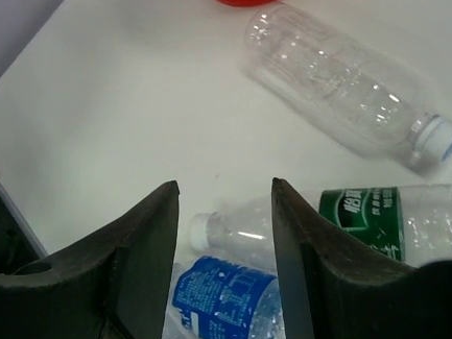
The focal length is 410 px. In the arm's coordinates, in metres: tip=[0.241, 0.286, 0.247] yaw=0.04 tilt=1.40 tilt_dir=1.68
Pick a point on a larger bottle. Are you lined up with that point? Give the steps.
Larger bottle: at (356, 94)
Spot straight below the gripper: (343, 283)
Gap right in the picture ≈ 0.037 m
Gap up in the picture ≈ 0.151 m
Picture right, in the arm's axes = (cos(yaw), sin(yaw)) = (cos(0.04), sin(0.04)) = (0.999, 0.040)
Picture up, in the arm's axes = (-sin(yaw), cos(yaw)) = (-0.040, 0.999)
Move = gap right × picture right + gap up × picture up = 0.037 × (0.999, 0.040) + 0.151 × (-0.040, 0.999) = (0.031, 0.152) m
Goal = tip + move = (0.241, 0.286) + (0.031, 0.152) = (0.272, 0.438) m
Distance to move = √(0.031² + 0.152²) = 0.155 m
Lined up (within 0.02 m)? 0.155 ≥ 0.02, so no
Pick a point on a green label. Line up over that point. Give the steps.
Green label: at (367, 214)
Spot straight below the gripper: (343, 283)
Gap right in the picture ≈ 0.033 m
Gap up in the picture ≈ 0.033 m
Picture right, in the arm's axes = (cos(yaw), sin(yaw)) = (cos(0.04), sin(0.04)) = (0.999, 0.040)
Picture up, in the arm's axes = (-sin(yaw), cos(yaw)) = (-0.040, 0.999)
Move = gap right × picture right + gap up × picture up = 0.033 × (0.999, 0.040) + 0.033 × (-0.040, 0.999) = (0.032, 0.034) m
Goal = tip + move = (0.241, 0.286) + (0.032, 0.034) = (0.273, 0.320) m
Distance to move = √(0.032² + 0.034²) = 0.047 m
Already lined up (within 0.02 m)? 0.047 ≥ 0.02, so no
